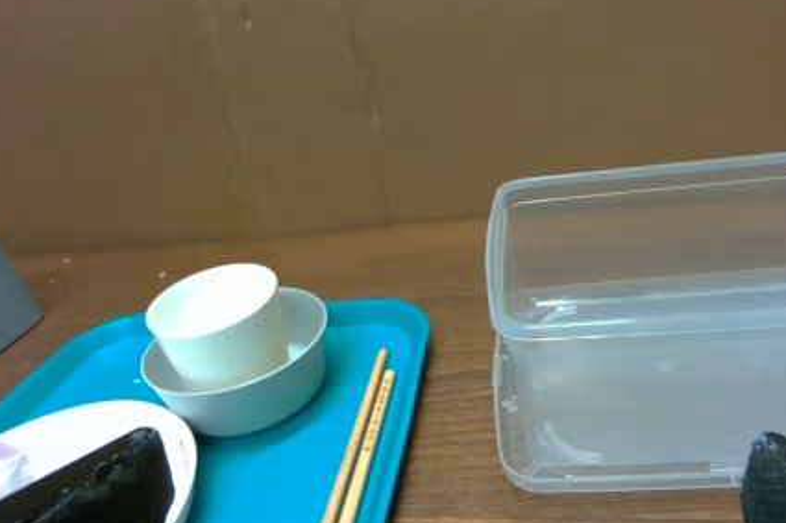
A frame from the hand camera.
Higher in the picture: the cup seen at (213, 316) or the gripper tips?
The cup seen at (213, 316) is higher in the picture.
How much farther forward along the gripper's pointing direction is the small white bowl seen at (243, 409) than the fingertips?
Approx. 21.5 centimeters.
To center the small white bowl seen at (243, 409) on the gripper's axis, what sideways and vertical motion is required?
Go 12.9 centimeters to the left and 17.1 centimeters down.
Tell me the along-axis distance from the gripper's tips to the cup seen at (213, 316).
The cup seen at (213, 316) is 24.4 centimeters ahead.
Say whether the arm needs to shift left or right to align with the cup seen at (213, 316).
I'd say left.
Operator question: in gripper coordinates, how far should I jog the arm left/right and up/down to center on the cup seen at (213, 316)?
In gripper coordinates, pointing the fingers straight at the cup seen at (213, 316) calls for a shift of 14.9 centimeters to the left and 12.3 centimeters down.
